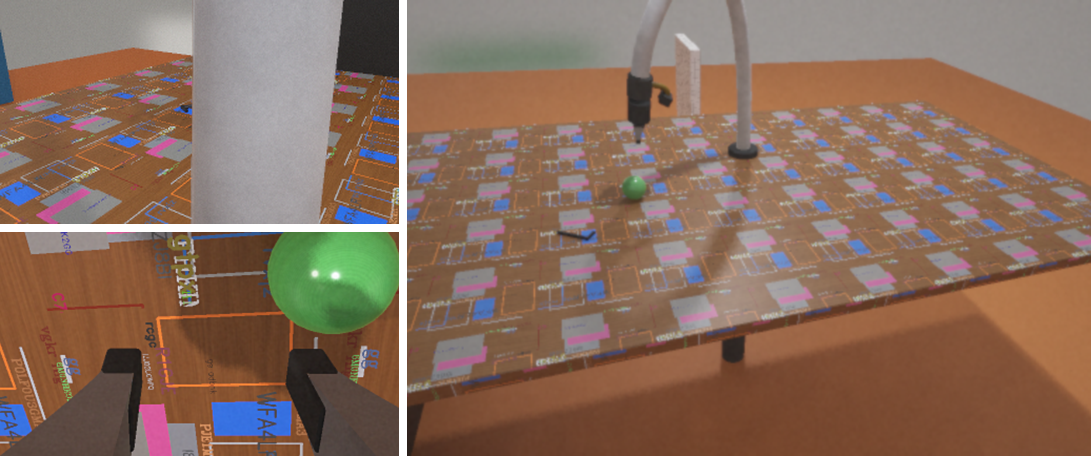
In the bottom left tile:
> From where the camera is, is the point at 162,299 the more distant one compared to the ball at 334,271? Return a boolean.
true
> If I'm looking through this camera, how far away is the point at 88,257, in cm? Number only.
23.1
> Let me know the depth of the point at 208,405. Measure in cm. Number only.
28.4
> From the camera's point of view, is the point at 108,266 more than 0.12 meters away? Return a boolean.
true
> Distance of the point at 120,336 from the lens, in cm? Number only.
25.8
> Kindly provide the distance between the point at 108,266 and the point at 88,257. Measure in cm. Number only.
1.2
